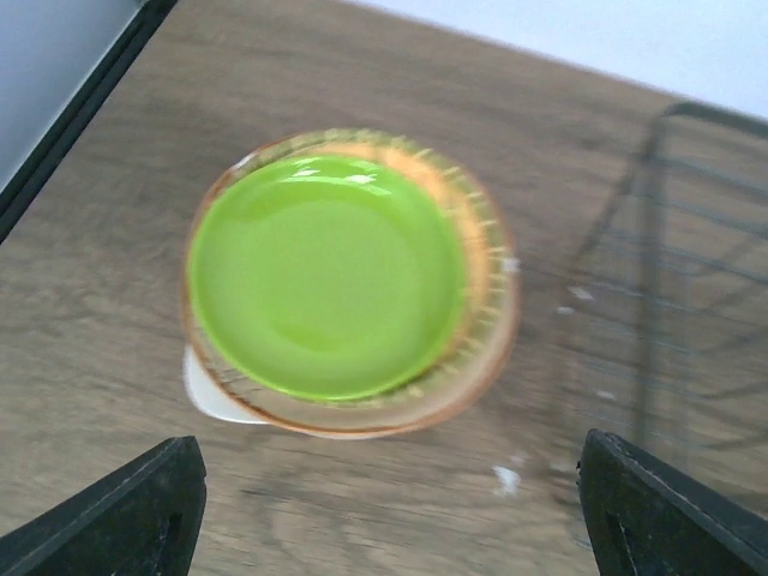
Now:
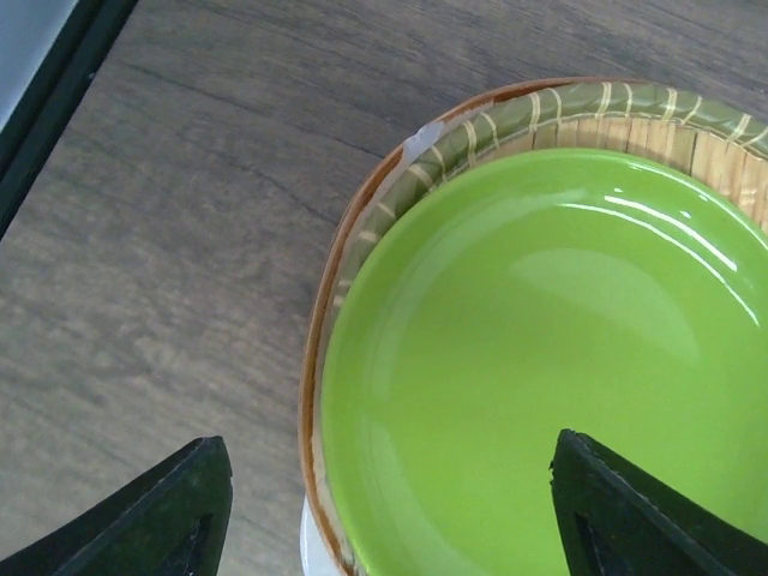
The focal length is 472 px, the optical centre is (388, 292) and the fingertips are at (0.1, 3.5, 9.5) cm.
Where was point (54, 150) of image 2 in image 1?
[34, 200]
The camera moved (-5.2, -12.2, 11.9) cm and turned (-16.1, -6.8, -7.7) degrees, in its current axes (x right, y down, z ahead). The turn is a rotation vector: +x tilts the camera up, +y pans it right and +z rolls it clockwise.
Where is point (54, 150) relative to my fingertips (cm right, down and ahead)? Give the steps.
Same point in image 1: (34, 200)
Lens distortion: small
Without the rotation = (34, 200) rotated by (16.1, 6.8, 7.7) degrees = (106, 18)
Disparity in y = 18 - 150 = -132 px
Pixels from centre = 18 - 292 = -274 px
Depth = (focal length * move down - pixels from centre * move ahead) / disparity = (472 * (-12.2) - (-274) * 11.9) / (-132) = (-5758.4 - (-3260.6)) / (-132) = -2497.8 / (-132) = 18.9 cm
Right of the camera ≈ -13.6 cm
Down from the camera ≈ -5.8 cm
From the fingertips = (right, down, depth) - fingertips = (-13.6, -5.8, 18.9) - (0.1, 3.5, 9.5) = (-13.7, -9.3, 9.4) cm
Between the fingers? no
